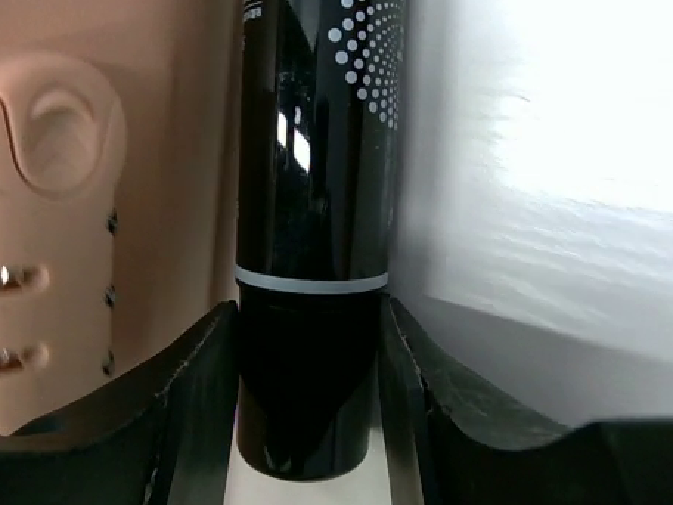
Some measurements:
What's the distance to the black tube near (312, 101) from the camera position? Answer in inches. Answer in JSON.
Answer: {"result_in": 4.5}
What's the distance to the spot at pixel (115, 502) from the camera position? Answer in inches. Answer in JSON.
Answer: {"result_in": 2.4}
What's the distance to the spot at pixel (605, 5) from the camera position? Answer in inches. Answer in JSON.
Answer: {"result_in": 4.4}
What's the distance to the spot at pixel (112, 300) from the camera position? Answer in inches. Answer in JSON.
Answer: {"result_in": 5.2}
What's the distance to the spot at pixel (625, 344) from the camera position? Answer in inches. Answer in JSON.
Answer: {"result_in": 4.6}
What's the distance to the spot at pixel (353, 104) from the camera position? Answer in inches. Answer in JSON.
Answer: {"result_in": 4.6}
